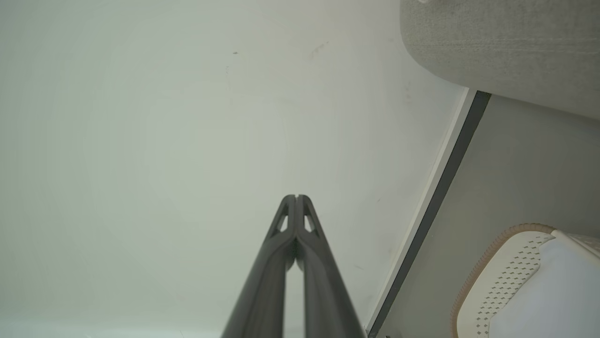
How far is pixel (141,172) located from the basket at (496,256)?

76.8 cm

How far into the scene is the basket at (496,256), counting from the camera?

35.7 cm

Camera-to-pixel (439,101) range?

53.6 cm

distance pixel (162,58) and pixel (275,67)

23.1 cm

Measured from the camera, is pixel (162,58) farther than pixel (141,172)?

no

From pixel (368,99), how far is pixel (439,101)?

17.9 cm

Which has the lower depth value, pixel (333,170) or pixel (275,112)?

pixel (275,112)

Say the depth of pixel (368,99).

52.4 cm

